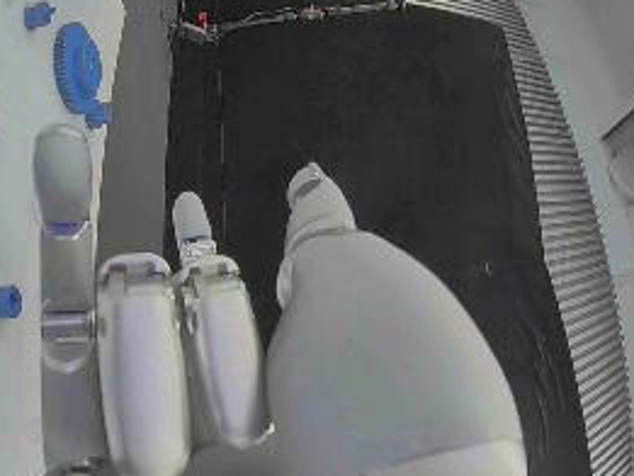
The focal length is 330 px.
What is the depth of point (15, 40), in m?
0.141
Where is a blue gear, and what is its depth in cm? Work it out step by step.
Position in the image: (78, 59)
Edge pixels: (77, 23), (77, 112)
Apparent size = 112 - 23 = 89 px
Physical size: about 5.7 cm
Depth = focal length * physical size / apparent size = 330 * 5.7 / 89 = 21.1 cm
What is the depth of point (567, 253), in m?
1.031
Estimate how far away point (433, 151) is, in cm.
99.5
